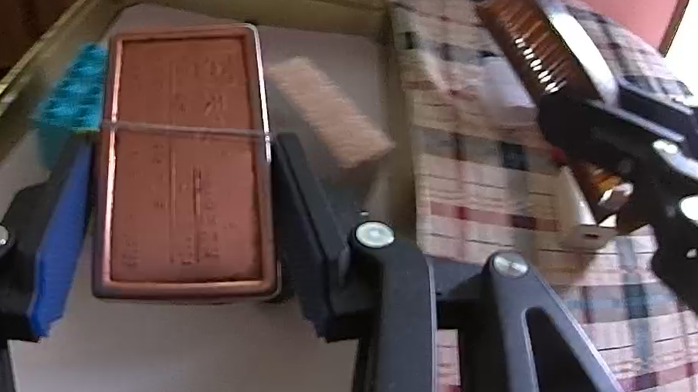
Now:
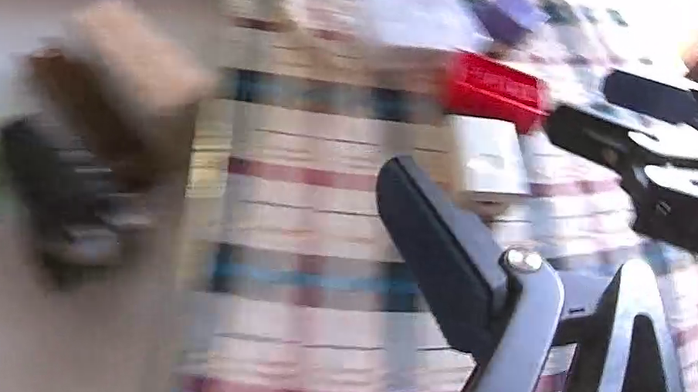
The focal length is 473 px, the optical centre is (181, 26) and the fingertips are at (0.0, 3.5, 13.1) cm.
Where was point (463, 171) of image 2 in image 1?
[573, 211]
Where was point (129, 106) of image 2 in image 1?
[326, 157]
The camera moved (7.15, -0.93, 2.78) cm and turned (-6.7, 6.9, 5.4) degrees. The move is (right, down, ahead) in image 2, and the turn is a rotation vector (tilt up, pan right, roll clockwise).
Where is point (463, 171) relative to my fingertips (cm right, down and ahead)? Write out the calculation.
In image 1: (573, 211)
Lens distortion: too large to triangulate
Depth ≈ 18.4 cm
Right of the camera ≈ 13.1 cm
Down from the camera ≈ 6.7 cm
Offset = (right, down, depth) − fingertips = (13.1, 6.7, 18.4) − (0.0, 3.5, 13.1) = (13.1, 3.2, 5.3) cm
Between the fingers? no
